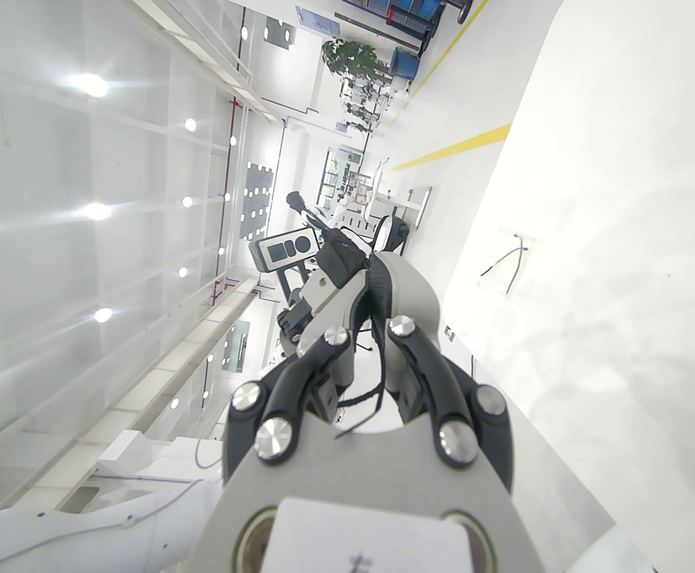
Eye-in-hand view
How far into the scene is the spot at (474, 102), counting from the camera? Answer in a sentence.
The depth of the spot at (474, 102) is 85 inches.
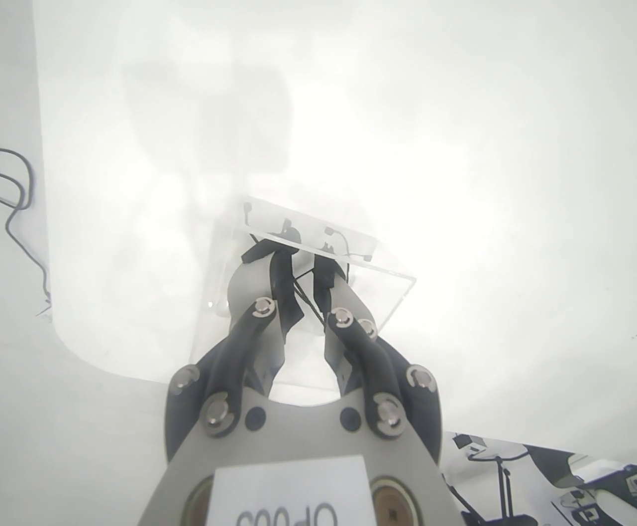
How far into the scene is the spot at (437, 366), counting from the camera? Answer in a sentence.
The depth of the spot at (437, 366) is 9 inches.
